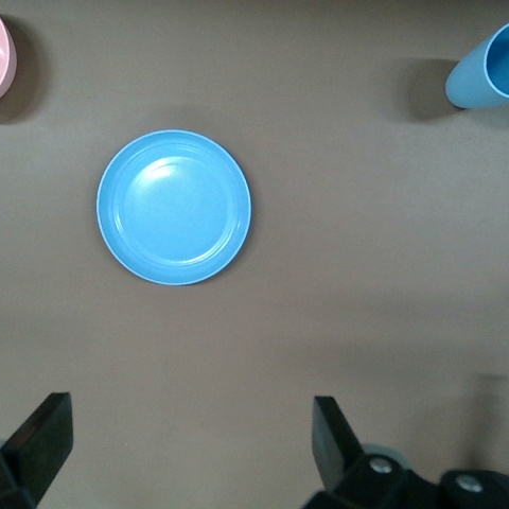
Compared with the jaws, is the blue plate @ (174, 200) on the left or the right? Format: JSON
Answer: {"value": "left"}
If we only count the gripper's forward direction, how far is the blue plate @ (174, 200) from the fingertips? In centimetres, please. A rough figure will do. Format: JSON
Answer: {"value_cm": 39}
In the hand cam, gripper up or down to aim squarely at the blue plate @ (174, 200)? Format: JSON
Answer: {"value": "up"}
